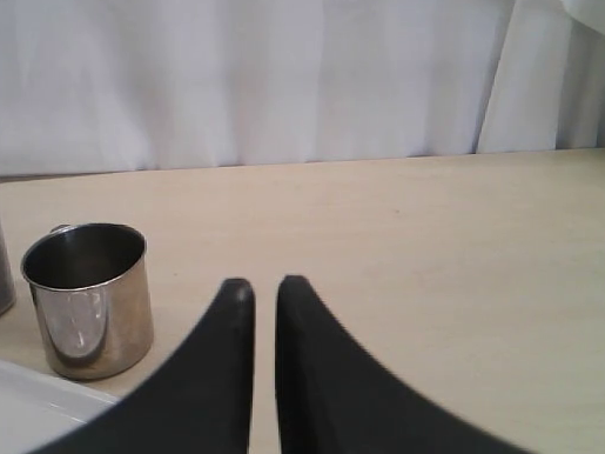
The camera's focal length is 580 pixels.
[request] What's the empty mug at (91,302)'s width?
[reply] The estimated width of the empty mug at (91,302) is 8 cm.
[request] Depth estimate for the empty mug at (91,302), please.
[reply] The empty mug at (91,302) sits 37 cm from the camera.
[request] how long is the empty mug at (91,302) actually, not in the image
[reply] In the real world, the longest dimension of the empty mug at (91,302) is about 11 cm.
